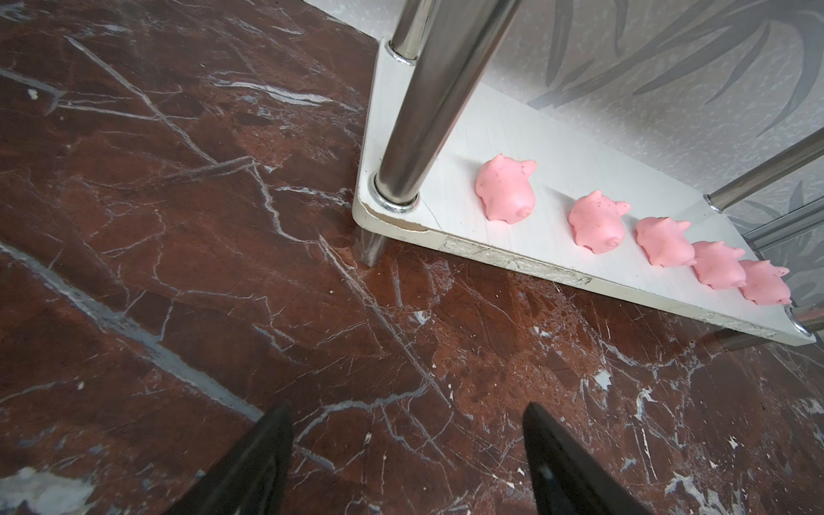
In this photo, of the pale pink pig-shaped toy at (502, 185) and the pig at (659, 233), the more distant one is the pig.
The 3D distance between the pale pink pig-shaped toy at (502, 185) and the pig at (659, 233) comes to 16cm.
The physical width of the pale pink pig-shaped toy at (502, 185) comes out to 4cm.
